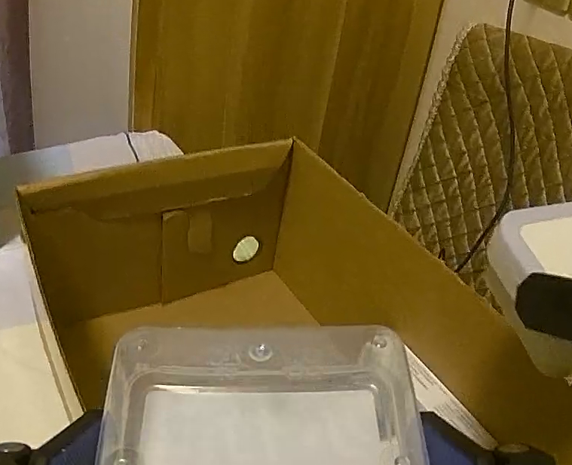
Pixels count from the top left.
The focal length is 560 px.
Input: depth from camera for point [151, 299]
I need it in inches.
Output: Around 17.0 in.
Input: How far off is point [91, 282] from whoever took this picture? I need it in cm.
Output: Roughly 39.0 cm.
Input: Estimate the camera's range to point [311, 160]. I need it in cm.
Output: It's roughly 40.6 cm from the lens.
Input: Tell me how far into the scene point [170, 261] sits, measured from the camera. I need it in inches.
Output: 16.4 in, roughly.
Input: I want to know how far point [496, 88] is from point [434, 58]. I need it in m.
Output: Close to 0.182 m.
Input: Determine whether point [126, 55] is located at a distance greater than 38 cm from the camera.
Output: Yes.
